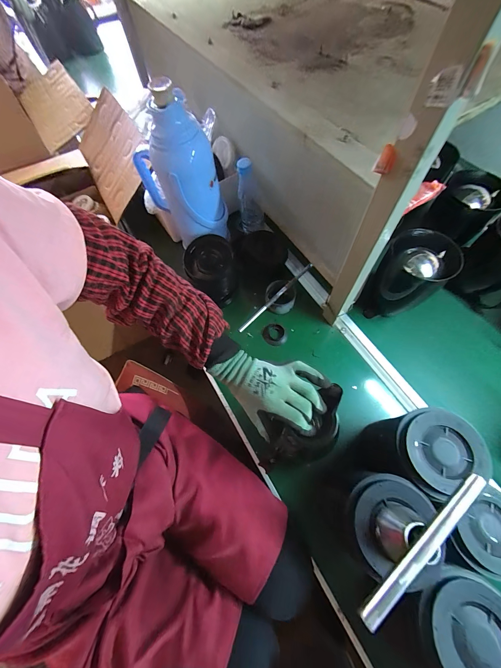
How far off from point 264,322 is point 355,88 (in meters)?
0.471

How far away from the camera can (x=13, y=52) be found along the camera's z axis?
0.864 meters

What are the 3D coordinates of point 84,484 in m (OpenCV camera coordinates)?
(-0.152, 0.138, 0.238)

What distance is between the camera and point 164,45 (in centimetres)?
61.7

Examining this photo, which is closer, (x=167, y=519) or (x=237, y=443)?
(x=167, y=519)

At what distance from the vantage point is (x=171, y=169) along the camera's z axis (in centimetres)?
50.7

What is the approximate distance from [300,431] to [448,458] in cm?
20.3

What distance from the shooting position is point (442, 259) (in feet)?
1.650

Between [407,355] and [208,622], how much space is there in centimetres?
62.7

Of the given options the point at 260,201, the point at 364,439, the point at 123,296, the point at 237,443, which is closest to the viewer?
the point at 123,296

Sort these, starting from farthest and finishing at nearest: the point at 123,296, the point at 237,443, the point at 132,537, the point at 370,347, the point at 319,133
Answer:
the point at 237,443 → the point at 370,347 → the point at 319,133 → the point at 132,537 → the point at 123,296

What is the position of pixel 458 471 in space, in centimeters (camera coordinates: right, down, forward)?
(27.9, 18.4, 34.9)

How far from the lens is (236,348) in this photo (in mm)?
424

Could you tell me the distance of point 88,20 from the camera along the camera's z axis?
2.996 feet

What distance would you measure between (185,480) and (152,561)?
0.461 ft

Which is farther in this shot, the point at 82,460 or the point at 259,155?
the point at 259,155

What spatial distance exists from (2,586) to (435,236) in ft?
2.282

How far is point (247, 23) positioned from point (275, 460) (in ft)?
2.896

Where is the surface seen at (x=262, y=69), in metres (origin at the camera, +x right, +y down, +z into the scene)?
(0.023, -0.509, 0.500)

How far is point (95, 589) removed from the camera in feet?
1.211

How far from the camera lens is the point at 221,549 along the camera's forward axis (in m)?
0.401

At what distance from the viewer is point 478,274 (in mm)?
522

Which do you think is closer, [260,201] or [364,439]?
[364,439]
